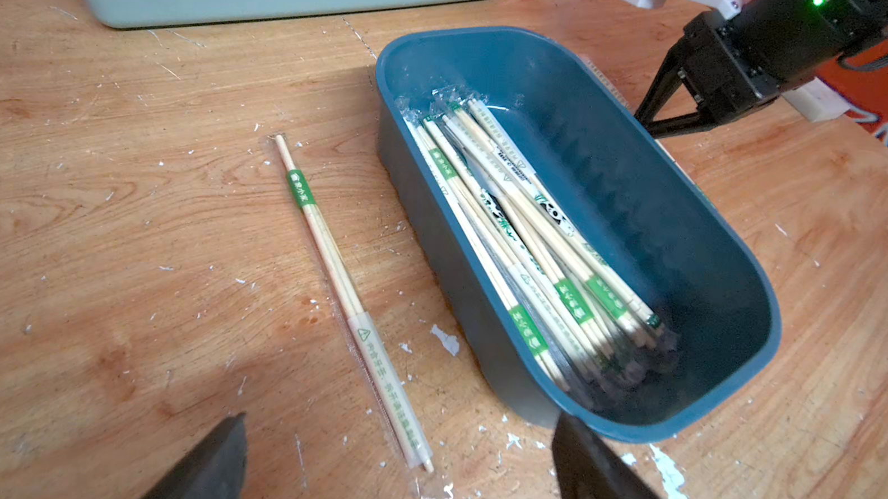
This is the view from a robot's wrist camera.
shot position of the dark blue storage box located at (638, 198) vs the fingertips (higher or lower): Higher.
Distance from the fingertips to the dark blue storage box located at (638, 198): 24.1 centimeters.
